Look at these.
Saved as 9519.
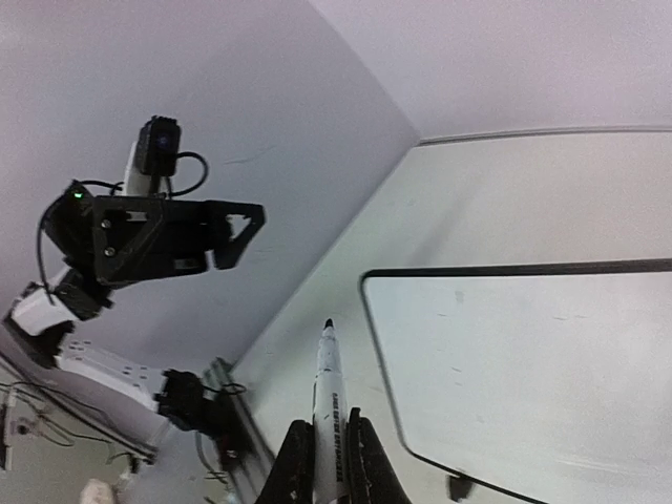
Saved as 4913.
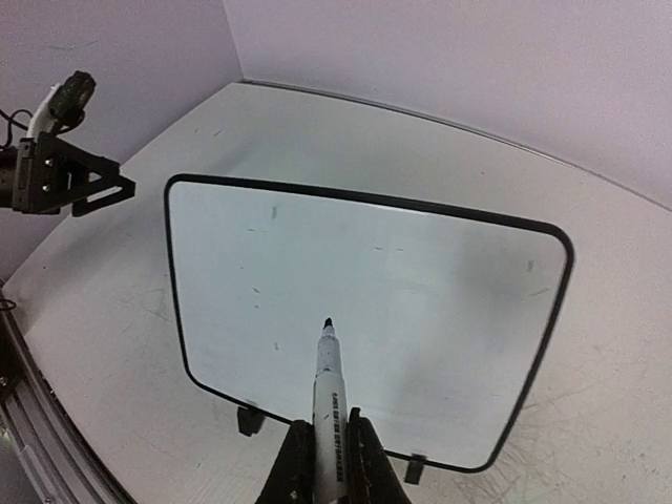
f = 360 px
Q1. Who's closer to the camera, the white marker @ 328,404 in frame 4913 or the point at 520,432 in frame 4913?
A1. white marker @ 328,404 in frame 4913

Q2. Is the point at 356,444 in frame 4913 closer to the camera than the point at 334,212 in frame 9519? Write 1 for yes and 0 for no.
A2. 1

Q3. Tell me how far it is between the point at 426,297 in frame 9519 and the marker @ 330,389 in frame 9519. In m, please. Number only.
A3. 0.175

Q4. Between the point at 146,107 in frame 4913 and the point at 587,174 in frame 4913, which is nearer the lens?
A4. point at 587,174 in frame 4913

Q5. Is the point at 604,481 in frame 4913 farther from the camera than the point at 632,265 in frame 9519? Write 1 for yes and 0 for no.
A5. 1

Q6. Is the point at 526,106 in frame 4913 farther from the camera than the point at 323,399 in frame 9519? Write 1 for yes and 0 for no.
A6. 1

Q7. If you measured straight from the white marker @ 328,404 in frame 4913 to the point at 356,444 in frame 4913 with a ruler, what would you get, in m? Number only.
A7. 0.021

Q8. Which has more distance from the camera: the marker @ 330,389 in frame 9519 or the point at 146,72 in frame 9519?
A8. point at 146,72 in frame 9519

